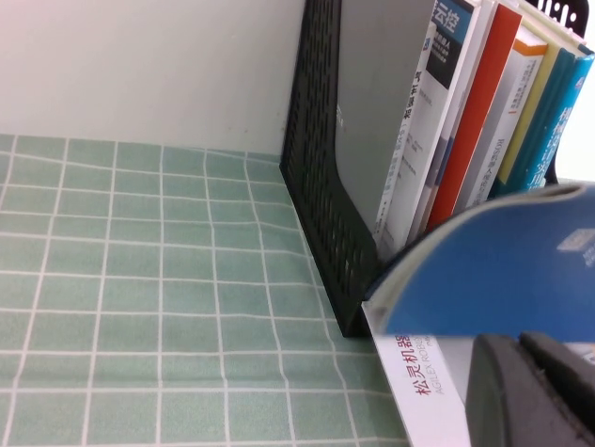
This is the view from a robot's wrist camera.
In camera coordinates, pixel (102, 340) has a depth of 449 millimetres.
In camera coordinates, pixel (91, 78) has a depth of 588 millimetres.
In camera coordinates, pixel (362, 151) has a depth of 462 millimetres.
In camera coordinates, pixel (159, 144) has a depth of 651 millimetres.
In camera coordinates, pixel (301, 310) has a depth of 516 millimetres.
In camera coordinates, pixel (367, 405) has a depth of 452 millimetres.
